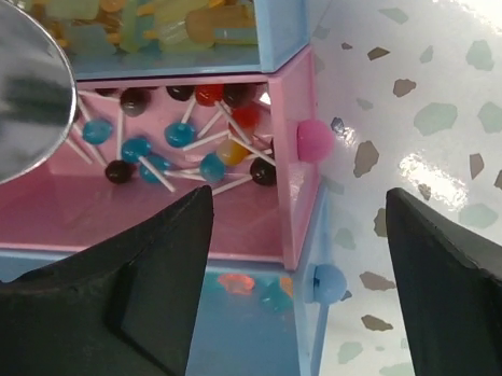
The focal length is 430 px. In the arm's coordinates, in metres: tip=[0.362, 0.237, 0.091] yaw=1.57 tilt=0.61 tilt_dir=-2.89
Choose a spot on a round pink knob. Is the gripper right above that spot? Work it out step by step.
Round pink knob: at (316, 135)
Where the gripper would land: (299, 193)
Gap right in the picture ≈ 0.001 m
Gap up in the picture ≈ 0.013 m
Picture right, in the arm's axes = (cos(yaw), sin(yaw)) = (cos(1.57), sin(1.57)) = (0.001, 1.000)
Picture up, in the arm's axes = (-sin(yaw), cos(yaw)) = (-1.000, 0.001)
Move = gap right × picture right + gap up × picture up = 0.001 × (0.001, 1.000) + 0.013 × (-1.000, 0.001) = (-0.013, 0.001) m
Target = tip + move = (0.362, 0.237) + (-0.013, 0.001) = (0.349, 0.238) m
Length of the move = √((-0.013)² + 0.001²) = 0.013 m
Lined up (within 0.02 m)? 0.013 < 0.02, so yes
